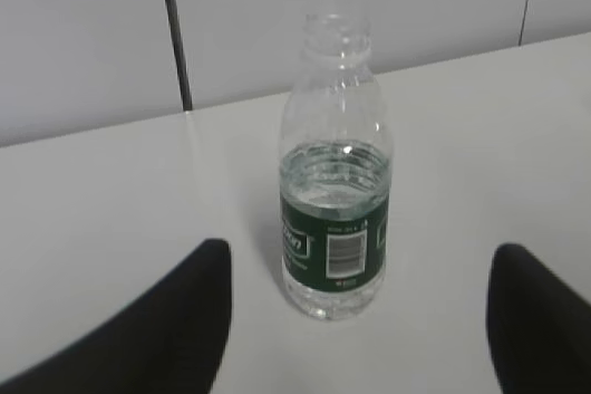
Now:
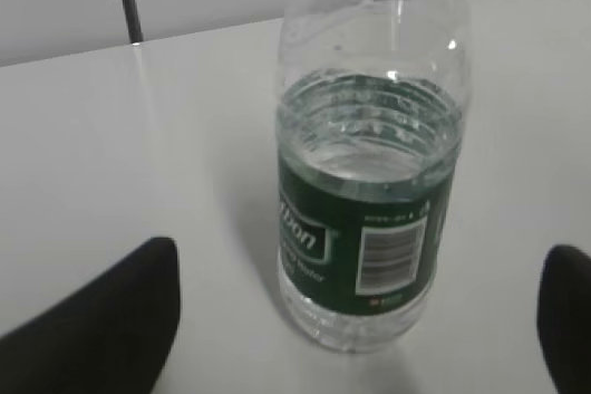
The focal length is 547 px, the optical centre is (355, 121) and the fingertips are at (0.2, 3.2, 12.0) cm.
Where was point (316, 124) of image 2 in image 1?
[301, 176]
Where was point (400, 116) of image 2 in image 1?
[349, 169]
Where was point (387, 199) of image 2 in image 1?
[339, 218]
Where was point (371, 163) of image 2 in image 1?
[331, 197]
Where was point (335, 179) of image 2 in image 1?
[310, 206]
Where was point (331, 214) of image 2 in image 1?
[309, 227]
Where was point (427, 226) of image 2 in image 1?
[368, 235]
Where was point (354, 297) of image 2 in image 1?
[325, 279]
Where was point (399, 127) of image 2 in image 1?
[348, 175]
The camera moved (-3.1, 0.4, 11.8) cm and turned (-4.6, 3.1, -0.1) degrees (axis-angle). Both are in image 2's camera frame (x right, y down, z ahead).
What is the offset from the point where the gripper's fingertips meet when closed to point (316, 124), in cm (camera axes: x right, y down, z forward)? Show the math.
In image 1: (301, 176)
Lens distortion: small
Corrected for the turn = (301, 176) rotated by (4.6, -3.1, 0.1) degrees = (271, 132)
Disparity in x = 271 - 316 = -45 px
Pixels from centre = 271 - 355 = -84 px
Depth = (focal length * move right - pixels from centre * move ahead) / disparity = (547 * (-3.1) - (-84) * 11.8) / (-45) = (-1695.7 - (-991.2)) / (-45) = -704.5 / (-45) = 15.7 cm
Right of the camera = (x - centre x) * depth / focal length = (316 - 355) * 15.7 / 547 = -1.1 cm
Down from the camera = (y - centre y) * depth / focal length = (124 - 121) * 15.7 / 547 = 0.1 cm
Offset = (right, down, depth) - fingertips = (-1.1, 0.1, 15.7) - (0.2, 3.2, 12.0) = (-1.3, -3.1, 3.7) cm
Between the fingers? no
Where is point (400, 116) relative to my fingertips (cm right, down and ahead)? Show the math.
In image 1: (349, 169)
Lens distortion: small
Corrected for the turn = (349, 169) rotated by (4.6, -3.1, 0.1) degrees = (319, 125)
Disparity in x = 319 - 400 = -81 px
Pixels from centre = 319 - 355 = -36 px
Depth = (focal length * move right - pixels from centre * move ahead) / disparity = (547 * (-3.1) - (-36) * 11.8) / (-81) = (-1695.7 - (-424.8)) / (-81) = -1270.9 / (-81) = 15.7 cm
Right of the camera = (x - centre x) * depth / focal length = (400 - 355) * 15.7 / 547 = 1.3 cm
Down from the camera = (y - centre y) * depth / focal length = (116 - 121) * 15.7 / 547 = -0.1 cm
Offset = (right, down, depth) - fingertips = (1.3, -0.1, 15.7) - (0.2, 3.2, 12.0) = (1.1, -3.3, 3.7) cm
Between the fingers? no
